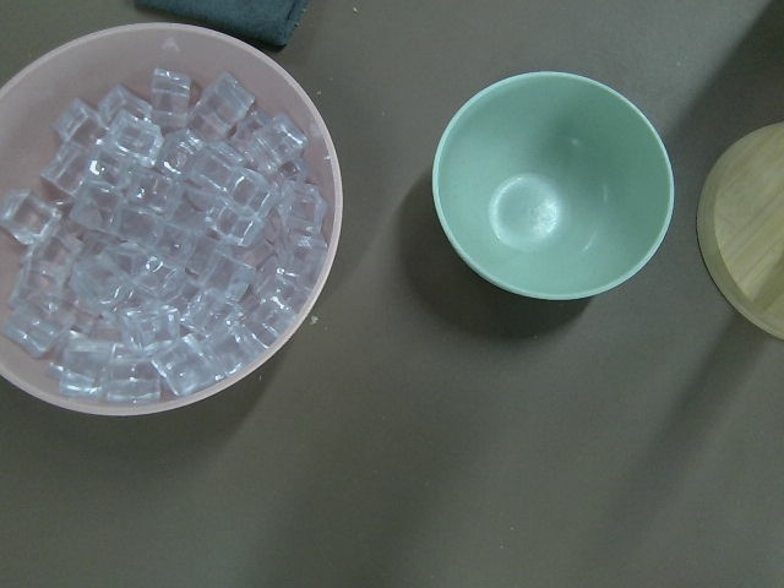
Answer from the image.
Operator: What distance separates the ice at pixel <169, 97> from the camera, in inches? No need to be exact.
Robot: about 13 inches
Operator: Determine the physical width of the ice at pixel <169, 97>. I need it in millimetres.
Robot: about 21 millimetres
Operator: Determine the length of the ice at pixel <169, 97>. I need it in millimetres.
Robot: about 32 millimetres
